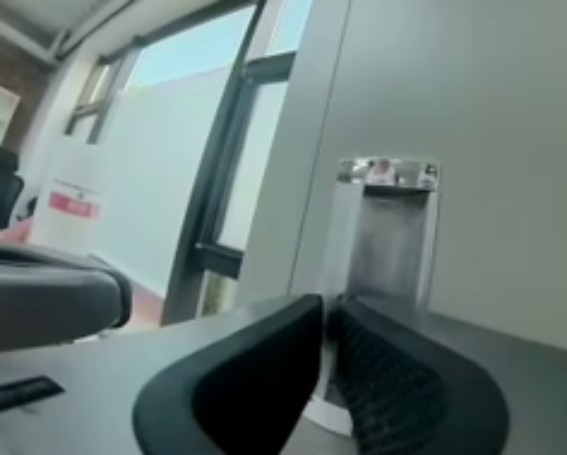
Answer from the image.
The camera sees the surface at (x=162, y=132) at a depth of 1636 millimeters.
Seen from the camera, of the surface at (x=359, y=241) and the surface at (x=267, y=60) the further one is the surface at (x=267, y=60).
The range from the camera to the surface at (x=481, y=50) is 90 millimeters.
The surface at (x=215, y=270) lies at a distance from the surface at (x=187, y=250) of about 138 millimeters.
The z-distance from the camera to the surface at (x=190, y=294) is 1242 millimeters.
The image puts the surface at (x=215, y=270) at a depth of 1189 millimeters.
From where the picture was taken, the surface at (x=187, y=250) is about 1211 millimeters away.
